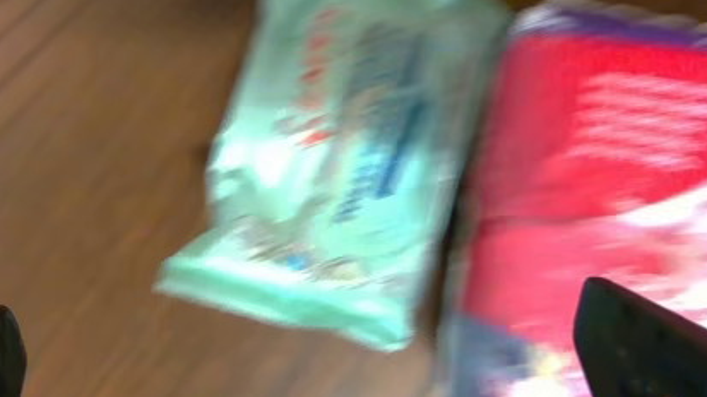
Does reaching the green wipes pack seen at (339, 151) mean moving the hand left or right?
right
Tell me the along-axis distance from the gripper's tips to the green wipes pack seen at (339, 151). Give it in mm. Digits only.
78
